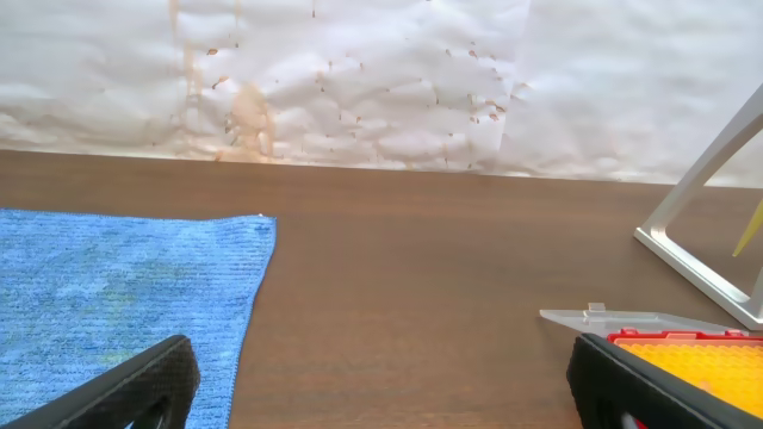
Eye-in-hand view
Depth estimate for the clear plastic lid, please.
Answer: ~35.7cm
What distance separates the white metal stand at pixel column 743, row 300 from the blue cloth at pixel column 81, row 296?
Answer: ~62.4cm
